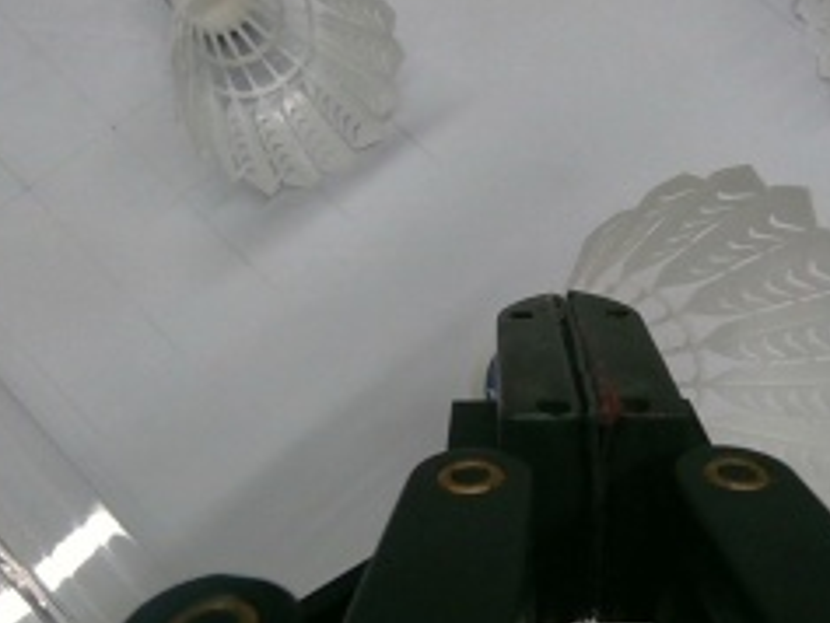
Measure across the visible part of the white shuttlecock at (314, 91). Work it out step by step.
Actual size ≈ 6.1 cm
Edge pixels: (176, 91), (393, 91)
Size in pixels = 393 - 176 = 217 px
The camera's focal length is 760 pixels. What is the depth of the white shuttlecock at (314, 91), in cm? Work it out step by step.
Distance = focal length * actual size / size in pixels = 760 * 6.1 / 217 = 21.4 cm
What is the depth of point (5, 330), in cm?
20.1
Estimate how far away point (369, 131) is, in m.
0.22
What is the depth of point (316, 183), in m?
0.22
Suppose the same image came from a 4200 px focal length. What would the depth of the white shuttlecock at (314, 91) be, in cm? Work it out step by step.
Distance = focal length * actual size / size in pixels = 4200 * 6.1 / 217 = 118.1 cm
